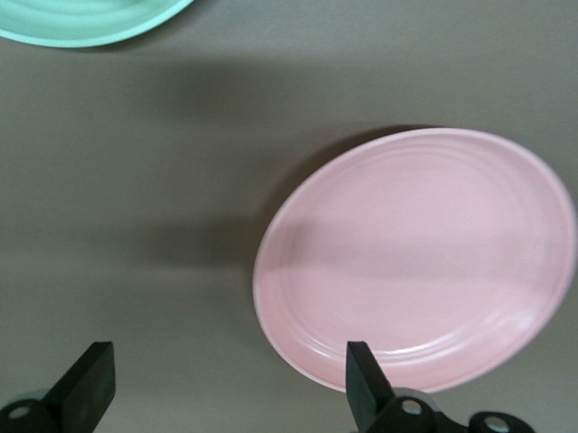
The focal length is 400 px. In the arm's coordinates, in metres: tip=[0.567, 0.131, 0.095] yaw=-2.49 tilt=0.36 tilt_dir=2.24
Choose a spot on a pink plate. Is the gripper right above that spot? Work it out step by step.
Pink plate: pixel (426, 247)
Spot straight below the gripper: (238, 230)
Error right in the picture ≈ 0.123 m
Error up in the picture ≈ -0.013 m
Picture right, in the arm's axes = (cos(yaw), sin(yaw)) = (cos(-2.49), sin(-2.49)) = (-0.795, -0.606)
Picture up, in the arm's axes = (-sin(yaw), cos(yaw)) = (0.606, -0.795)
Move = error right · picture right + error up · picture up = 0.123 · (-0.795, -0.606) + (-0.013) · (0.606, -0.795) = (-0.106, -0.064) m
New position = tip + move = (0.567, 0.131) + (-0.106, -0.064) = (0.461, 0.067) m
Length of the move = √((-0.106)² + (-0.064)²) = 0.124 m
Lined up (within 0.02 m)? 0.124 ≥ 0.02, so no
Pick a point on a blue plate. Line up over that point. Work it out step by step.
Blue plate: pixel (19, 8)
Spot straight below the gripper: (238, 230)
Error right in the picture ≈ -0.101 m
Error up in the picture ≈ 0.133 m
Picture right, in the arm's axes = (cos(yaw), sin(yaw)) = (cos(-2.49), sin(-2.49)) = (-0.795, -0.606)
Picture up, in the arm's axes = (-sin(yaw), cos(yaw)) = (0.606, -0.795)
Move = error right · picture right + error up · picture up = -0.101 · (-0.795, -0.606) + 0.133 · (0.606, -0.795) = (0.161, -0.045) m
New position = tip + move = (0.567, 0.131) + (0.161, -0.045) = (0.728, 0.086) m
Length of the move = √(0.161² + (-0.045)²) = 0.167 m
Lined up to begin with (within 0.02 m)? 0.167 ≥ 0.02, so no
